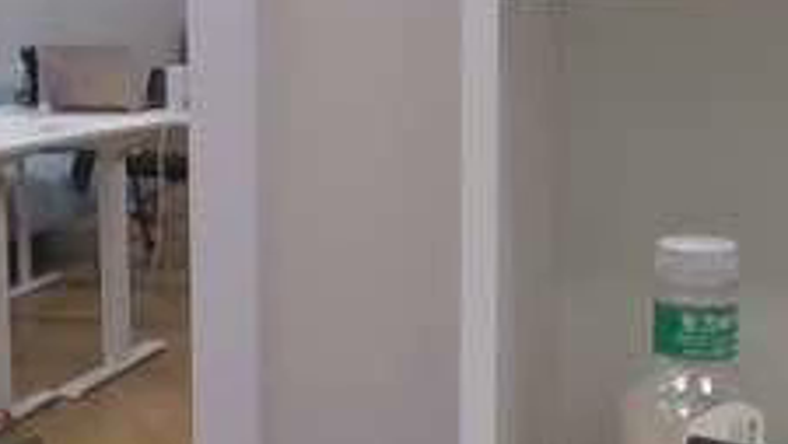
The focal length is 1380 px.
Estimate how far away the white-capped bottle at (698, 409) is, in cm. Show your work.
Actual size ≈ 6.2 cm
Edge pixels: (625, 409), (754, 409)
Apparent size = 754 − 625 = 129 px
Distance from the camera = focal length × actual size / apparent size = 1380 × 6.2 / 129 = 66.3 cm
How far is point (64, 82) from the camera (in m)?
4.746
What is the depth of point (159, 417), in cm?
348.9
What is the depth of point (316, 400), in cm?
97.9
